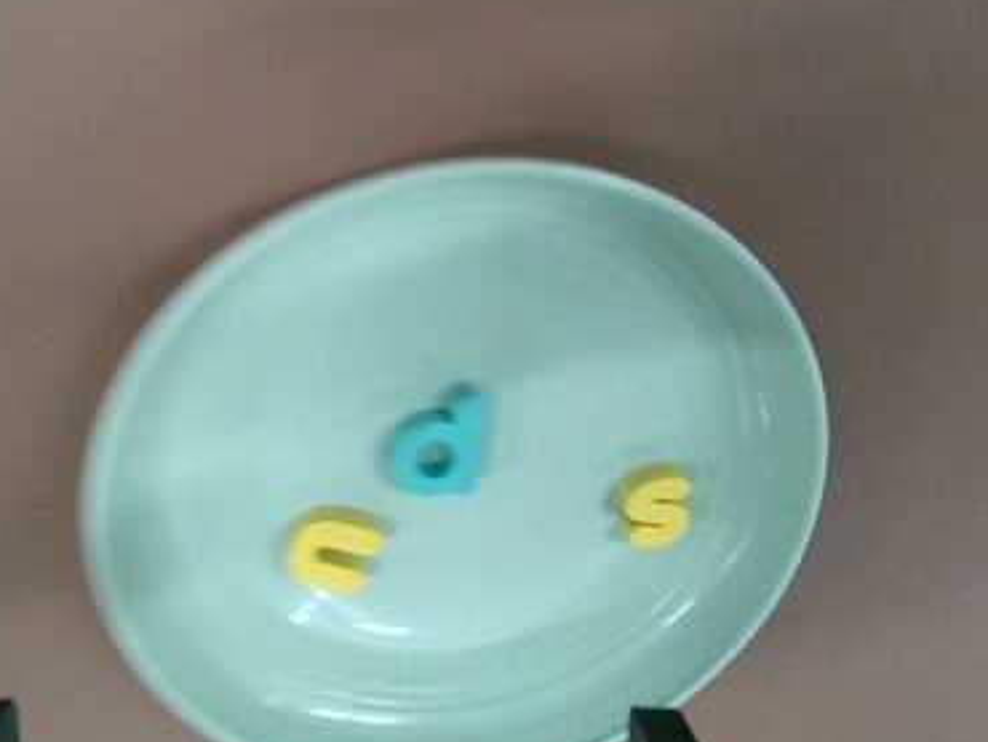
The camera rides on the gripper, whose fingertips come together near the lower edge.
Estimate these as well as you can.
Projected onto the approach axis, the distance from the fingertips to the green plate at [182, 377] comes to 10.4 cm.
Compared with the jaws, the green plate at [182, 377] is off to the left.
